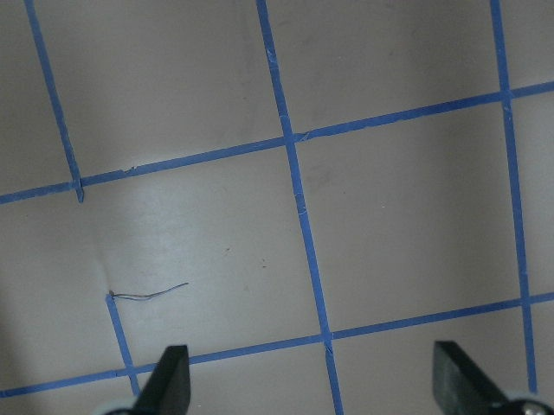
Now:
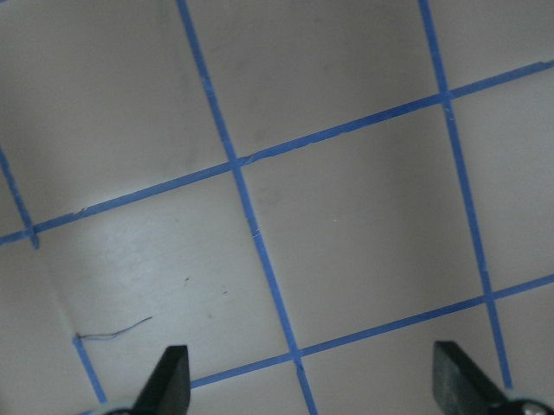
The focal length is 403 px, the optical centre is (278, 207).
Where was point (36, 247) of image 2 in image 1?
[81, 201]
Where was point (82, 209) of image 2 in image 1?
[131, 168]
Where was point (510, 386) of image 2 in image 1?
[534, 389]
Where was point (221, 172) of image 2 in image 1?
[274, 146]
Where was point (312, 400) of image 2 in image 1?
[336, 385]
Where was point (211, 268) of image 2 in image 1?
[252, 241]
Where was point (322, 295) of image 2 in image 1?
[359, 280]
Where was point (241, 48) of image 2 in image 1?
[311, 25]
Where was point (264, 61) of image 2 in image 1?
[331, 40]
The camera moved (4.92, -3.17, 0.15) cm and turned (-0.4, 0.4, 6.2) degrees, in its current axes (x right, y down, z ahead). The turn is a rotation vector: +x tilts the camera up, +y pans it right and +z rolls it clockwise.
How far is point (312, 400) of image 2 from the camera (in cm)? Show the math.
Match in image 1: (336, 385)
Lens distortion: small
Corrected for the turn = (336, 385) rotated by (0.4, -0.4, -6.2) degrees = (352, 374)
Shift in x = 352 − 312 = 40 px
Pixels from centre = 352 − 278 = 74 px
Depth = (focal length × move right − pixels from centre × move ahead) ÷ shift = (403 × 4.92 − 74 × 0.15) ÷ 40 = (1982.76 − 11.1) ÷ 40 = 1971.66 ÷ 40 = 49.3 cm
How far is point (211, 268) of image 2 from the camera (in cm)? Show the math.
Match in image 1: (252, 241)
Lens distortion: small
Corrected for the turn = (252, 241) rotated by (0.4, -0.4, -6.2) degrees = (253, 241)
Shift in x = 253 − 211 = 42 px
Pixels from centre = 253 − 278 = -25 px
Depth = (focal length × move right − pixels from centre × move ahead) ÷ shift = (403 × 4.92 − (-25) × 0.15) ÷ 42 = (1982.76 − (-3.75)) ÷ 42 = 1986.51 ÷ 42 = 47.3 cm
